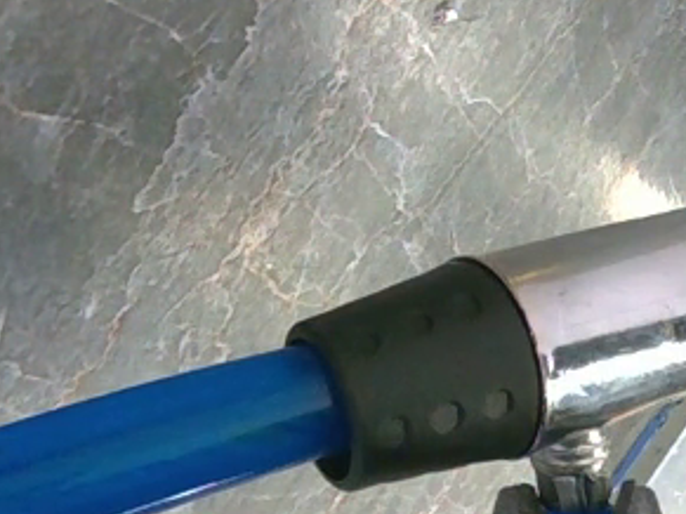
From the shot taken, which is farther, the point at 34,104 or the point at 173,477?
the point at 34,104

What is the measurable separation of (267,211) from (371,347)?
0.185 ft

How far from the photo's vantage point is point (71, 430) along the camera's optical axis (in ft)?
0.319

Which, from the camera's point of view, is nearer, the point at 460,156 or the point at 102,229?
the point at 102,229

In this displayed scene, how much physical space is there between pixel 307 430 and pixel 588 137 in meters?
0.146

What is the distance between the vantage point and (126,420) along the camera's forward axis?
3.89 inches

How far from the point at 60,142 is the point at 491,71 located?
8.6 cm

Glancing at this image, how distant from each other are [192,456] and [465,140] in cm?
10.7

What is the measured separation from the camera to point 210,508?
189 millimetres

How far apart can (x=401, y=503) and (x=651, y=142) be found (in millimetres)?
114

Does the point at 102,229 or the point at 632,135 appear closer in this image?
the point at 102,229

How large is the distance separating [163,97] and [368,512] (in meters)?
0.135

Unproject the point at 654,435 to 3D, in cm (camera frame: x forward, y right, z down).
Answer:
(41.2, 13.0, 7.4)

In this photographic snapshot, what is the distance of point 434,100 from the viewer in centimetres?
17.8

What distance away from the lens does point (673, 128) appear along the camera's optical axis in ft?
0.887

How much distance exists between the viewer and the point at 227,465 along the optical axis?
0.334 ft

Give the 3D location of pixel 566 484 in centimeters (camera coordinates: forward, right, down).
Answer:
(12.2, 2.7, 2.8)

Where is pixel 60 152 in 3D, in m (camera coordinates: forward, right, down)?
(0.128, -0.031, -0.011)

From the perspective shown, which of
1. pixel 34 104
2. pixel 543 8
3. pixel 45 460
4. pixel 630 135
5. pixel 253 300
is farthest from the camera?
pixel 630 135

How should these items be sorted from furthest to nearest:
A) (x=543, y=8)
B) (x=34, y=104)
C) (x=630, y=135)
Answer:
(x=630, y=135)
(x=543, y=8)
(x=34, y=104)

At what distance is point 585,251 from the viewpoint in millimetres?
123

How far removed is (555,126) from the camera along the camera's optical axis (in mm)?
216

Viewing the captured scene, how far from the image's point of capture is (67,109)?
12.6 cm
